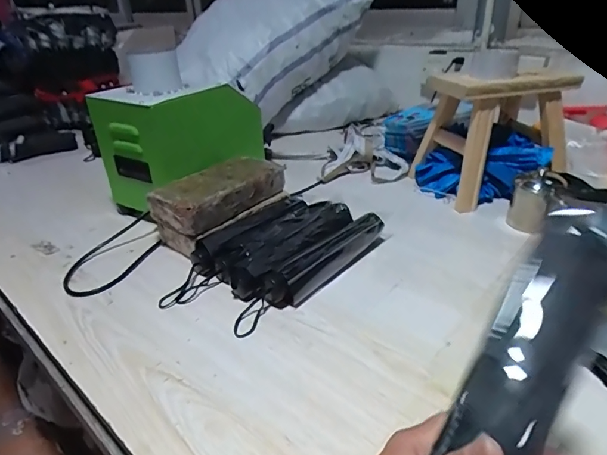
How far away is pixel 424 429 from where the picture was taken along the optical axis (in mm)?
262

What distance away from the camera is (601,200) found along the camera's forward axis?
28.28 inches

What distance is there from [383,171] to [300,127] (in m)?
0.40

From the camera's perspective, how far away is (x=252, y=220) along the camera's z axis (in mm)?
704

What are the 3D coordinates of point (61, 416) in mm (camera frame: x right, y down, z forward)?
(-639, 500, 1110)

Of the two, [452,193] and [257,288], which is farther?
[452,193]

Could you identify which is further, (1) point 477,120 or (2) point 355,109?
(2) point 355,109

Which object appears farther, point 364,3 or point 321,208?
point 364,3

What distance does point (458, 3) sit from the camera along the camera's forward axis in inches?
49.59

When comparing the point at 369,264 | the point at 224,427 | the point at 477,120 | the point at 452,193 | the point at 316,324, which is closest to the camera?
the point at 224,427

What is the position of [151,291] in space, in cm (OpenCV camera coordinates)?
(-22.0, 9.3, 61.0)

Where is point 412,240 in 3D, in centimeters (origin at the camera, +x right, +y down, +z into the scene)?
(18.8, 2.2, 72.7)

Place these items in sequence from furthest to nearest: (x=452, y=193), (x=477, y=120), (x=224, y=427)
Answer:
(x=452, y=193) → (x=477, y=120) → (x=224, y=427)

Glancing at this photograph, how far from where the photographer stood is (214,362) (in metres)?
0.50

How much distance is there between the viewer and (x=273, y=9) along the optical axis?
1.12 m

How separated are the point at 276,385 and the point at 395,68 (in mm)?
1255

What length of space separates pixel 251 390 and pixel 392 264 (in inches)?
11.91

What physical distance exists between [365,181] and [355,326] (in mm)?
468

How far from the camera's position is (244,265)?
59.5cm

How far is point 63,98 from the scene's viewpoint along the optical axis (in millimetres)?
1301

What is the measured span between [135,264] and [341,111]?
0.86 m

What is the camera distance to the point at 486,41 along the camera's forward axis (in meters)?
1.17

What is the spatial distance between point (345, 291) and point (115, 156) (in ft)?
1.58
